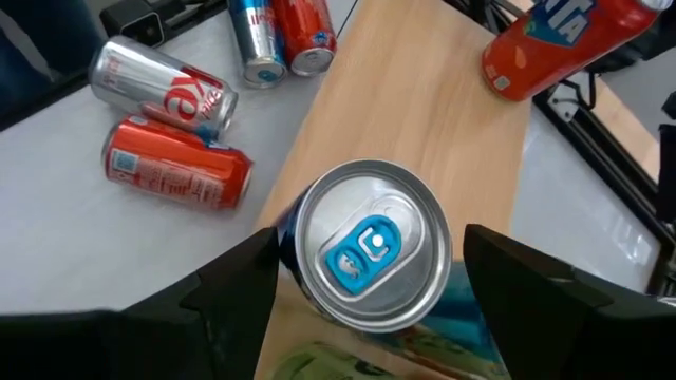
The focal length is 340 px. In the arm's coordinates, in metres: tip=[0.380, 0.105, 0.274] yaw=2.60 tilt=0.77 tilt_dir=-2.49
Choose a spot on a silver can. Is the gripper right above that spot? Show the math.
Silver can: at (363, 245)
Going straight down, the gripper lands at: (371, 247)
Offset right in the image ≈ -0.009 m
Offset up in the image ≈ -0.002 m
Image right, in the arm's axes = (cos(yaw), sin(yaw)) = (cos(2.60), sin(2.60)) = (-0.857, 0.516)
Image up, in the arm's axes = (-sin(yaw), cos(yaw)) = (-0.516, -0.857)
Move = offset right · image right + offset up · image up = -0.009 · (-0.857, 0.516) + (-0.002) · (-0.516, -0.857) = (0.009, -0.003) m
New position = tip + move = (0.380, 0.105) + (0.009, -0.003) = (0.389, 0.102) m
Distance to move = √(0.009² + (-0.003)²) = 0.009 m
Lined up (within 0.02 m)? 0.009 < 0.02, so yes
